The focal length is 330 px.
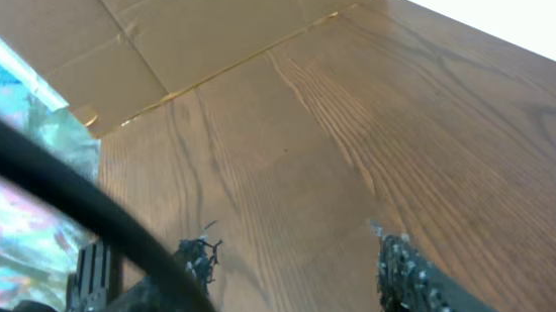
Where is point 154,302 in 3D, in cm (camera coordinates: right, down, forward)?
(-2.6, 3.1, 7.1)

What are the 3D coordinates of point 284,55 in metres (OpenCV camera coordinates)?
(0.016, -0.239, 0.769)

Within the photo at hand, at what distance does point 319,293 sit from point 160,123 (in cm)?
54.8

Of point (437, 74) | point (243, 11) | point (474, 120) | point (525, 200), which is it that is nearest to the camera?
point (525, 200)

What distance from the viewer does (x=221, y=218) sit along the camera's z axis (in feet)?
1.666

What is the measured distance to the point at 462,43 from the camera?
1.895 ft

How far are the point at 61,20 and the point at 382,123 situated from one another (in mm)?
645

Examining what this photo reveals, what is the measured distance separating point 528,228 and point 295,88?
452 millimetres

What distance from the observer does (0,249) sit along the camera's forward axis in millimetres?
916

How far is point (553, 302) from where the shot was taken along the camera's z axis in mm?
299

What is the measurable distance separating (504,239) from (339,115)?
305 mm

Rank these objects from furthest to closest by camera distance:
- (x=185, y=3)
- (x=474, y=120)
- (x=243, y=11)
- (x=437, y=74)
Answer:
(x=243, y=11) > (x=185, y=3) > (x=437, y=74) > (x=474, y=120)

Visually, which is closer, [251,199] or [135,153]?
[251,199]

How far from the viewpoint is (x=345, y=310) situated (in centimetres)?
35.9

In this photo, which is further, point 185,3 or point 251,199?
point 185,3

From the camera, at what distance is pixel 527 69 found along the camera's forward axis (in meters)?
0.489

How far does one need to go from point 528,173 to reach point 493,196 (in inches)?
2.08

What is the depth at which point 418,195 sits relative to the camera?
417 millimetres

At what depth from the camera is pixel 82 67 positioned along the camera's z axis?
0.711 meters

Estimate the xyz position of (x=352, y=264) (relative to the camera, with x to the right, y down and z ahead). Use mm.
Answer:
(89, 129, 390)

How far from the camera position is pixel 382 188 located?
442mm

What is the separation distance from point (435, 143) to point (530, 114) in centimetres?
13.1

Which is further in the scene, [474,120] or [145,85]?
[145,85]
